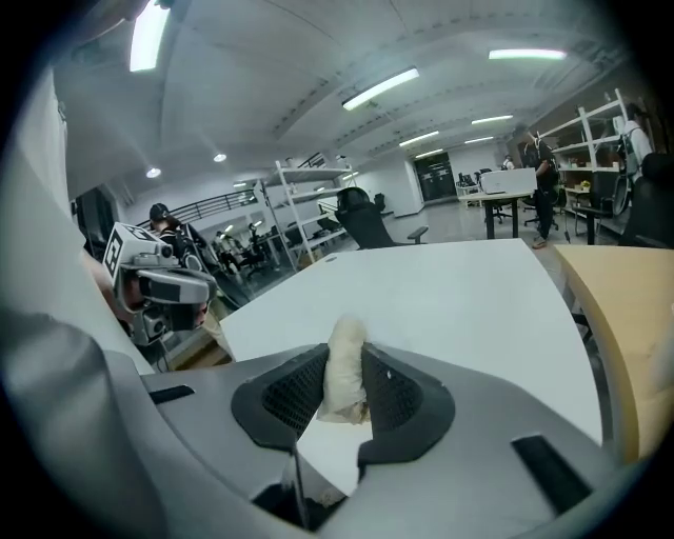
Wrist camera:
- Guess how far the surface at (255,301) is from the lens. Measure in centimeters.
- 54.1 centimeters.
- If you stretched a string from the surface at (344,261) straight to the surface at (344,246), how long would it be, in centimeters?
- 304.5 centimeters.
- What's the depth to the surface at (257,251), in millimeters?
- 3630 millimeters.
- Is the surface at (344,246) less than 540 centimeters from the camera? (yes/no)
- Yes.
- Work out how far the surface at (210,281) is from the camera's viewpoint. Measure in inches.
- 6.3 inches.
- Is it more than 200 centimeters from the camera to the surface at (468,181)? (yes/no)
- Yes.
